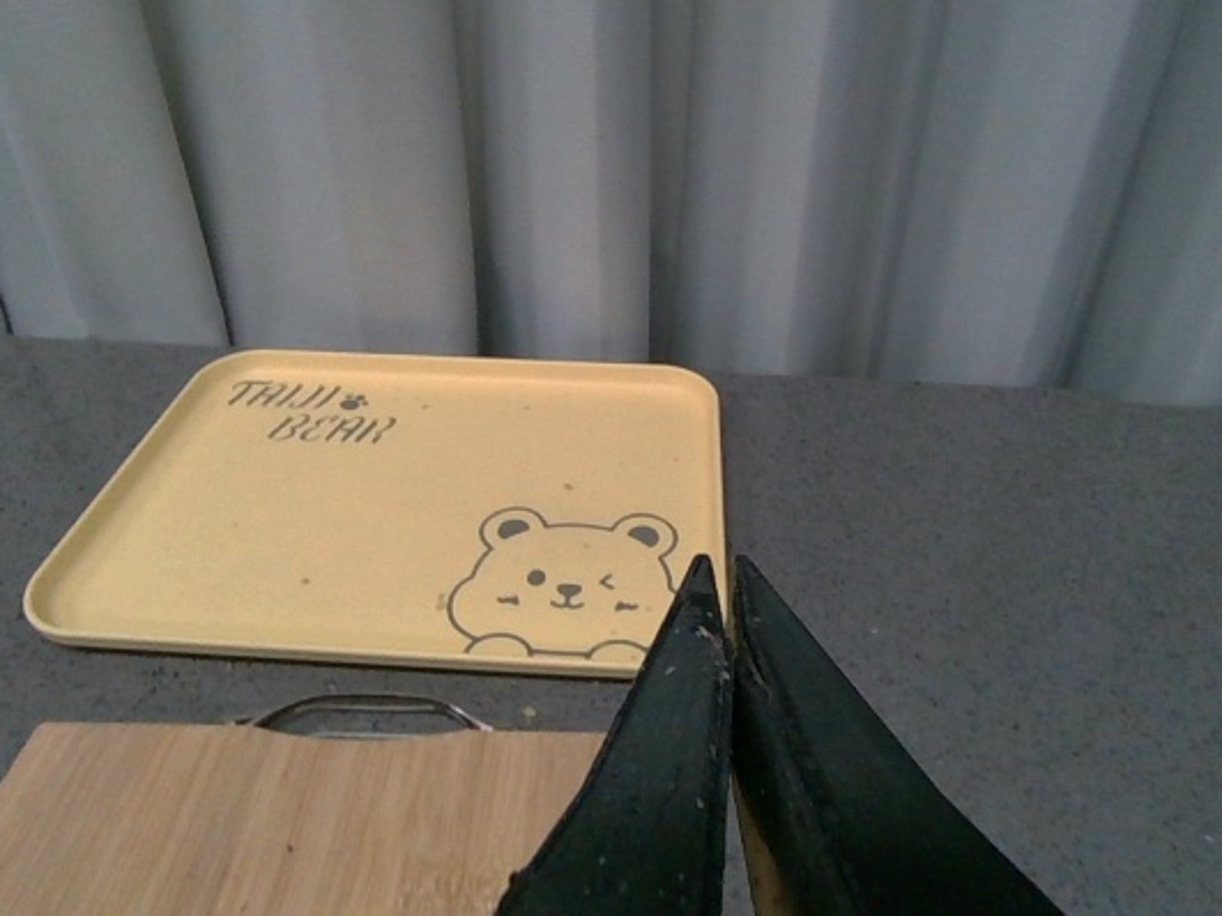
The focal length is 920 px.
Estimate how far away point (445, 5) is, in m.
0.49
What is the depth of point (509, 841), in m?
0.30
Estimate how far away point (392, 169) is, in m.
0.52
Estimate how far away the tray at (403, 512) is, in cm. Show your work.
Physical size ≈ 31.5 cm
Edges: (94, 500), (720, 524)
Size in the image = sqrt((720 - 94)^2 + (524 - 500)^2) = 626 px
Distance from the camera = focal length * physical size / size in the image = 920 * 31.5 / 626 = 46.3 cm
